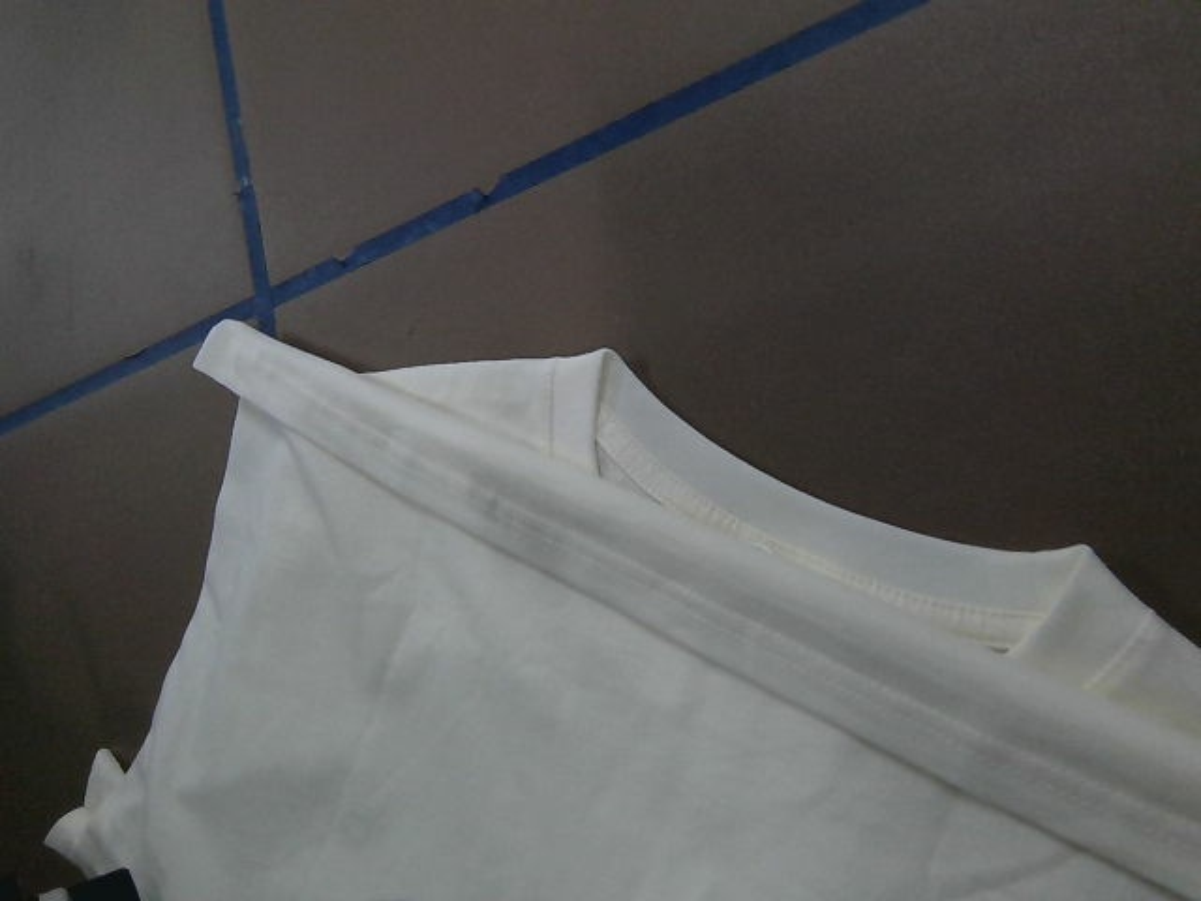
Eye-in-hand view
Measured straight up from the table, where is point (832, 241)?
0 millimetres
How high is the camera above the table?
283 millimetres
